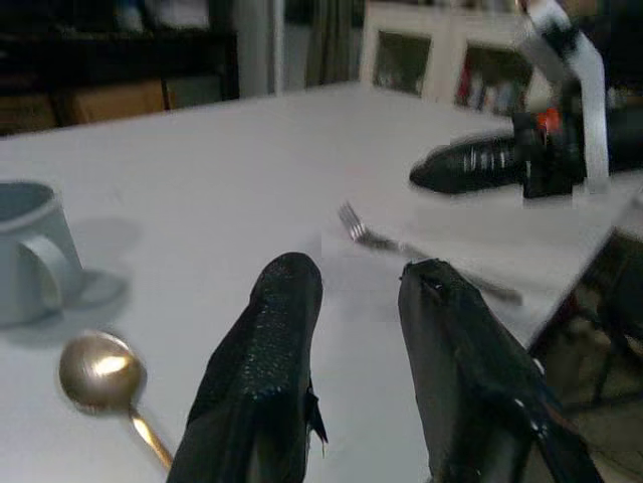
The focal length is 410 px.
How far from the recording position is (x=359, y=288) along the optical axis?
354 millimetres

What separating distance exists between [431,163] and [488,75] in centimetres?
93.6

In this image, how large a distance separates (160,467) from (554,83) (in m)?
0.294

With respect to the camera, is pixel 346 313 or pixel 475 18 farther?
pixel 475 18

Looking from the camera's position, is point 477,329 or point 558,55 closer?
point 477,329

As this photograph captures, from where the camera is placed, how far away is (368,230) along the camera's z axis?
425 mm

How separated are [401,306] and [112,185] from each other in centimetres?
47.0

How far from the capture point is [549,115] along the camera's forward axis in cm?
24.1

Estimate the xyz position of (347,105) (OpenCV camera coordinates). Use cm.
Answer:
(4.7, -30.1, 90.2)

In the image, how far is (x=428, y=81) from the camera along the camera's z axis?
1.173 meters

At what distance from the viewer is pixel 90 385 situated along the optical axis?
9.53 inches

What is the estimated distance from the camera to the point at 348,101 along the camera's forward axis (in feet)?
3.020

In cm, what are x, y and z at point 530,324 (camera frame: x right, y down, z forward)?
(16.5, 6.5, 33.2)

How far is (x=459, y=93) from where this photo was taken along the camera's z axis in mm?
1110

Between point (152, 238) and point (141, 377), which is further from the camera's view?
point (152, 238)

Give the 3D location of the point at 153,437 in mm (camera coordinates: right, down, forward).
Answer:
(-94, 106, 226)

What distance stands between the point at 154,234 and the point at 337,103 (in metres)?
0.623

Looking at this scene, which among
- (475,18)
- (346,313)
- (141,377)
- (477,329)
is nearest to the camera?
(477,329)

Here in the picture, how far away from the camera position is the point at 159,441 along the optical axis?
225mm

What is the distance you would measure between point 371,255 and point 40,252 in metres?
0.262

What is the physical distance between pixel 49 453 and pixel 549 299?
373 millimetres

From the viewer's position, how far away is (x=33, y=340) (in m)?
0.280

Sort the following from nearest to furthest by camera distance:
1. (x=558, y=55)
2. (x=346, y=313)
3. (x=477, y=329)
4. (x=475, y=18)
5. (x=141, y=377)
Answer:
(x=477, y=329) < (x=558, y=55) < (x=141, y=377) < (x=346, y=313) < (x=475, y=18)
